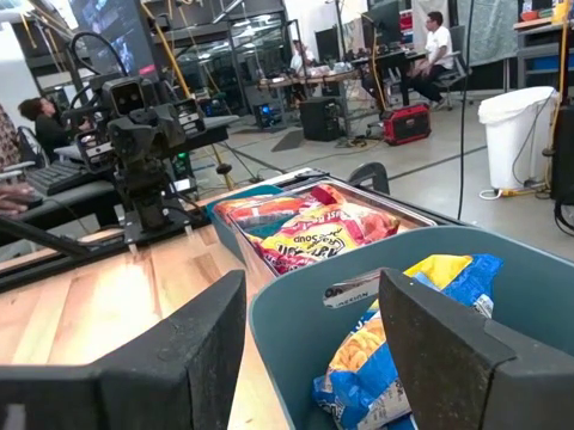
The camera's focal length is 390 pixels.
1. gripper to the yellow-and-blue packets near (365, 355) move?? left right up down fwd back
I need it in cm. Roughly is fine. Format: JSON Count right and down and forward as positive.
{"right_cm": 4, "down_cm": 9, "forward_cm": 7}
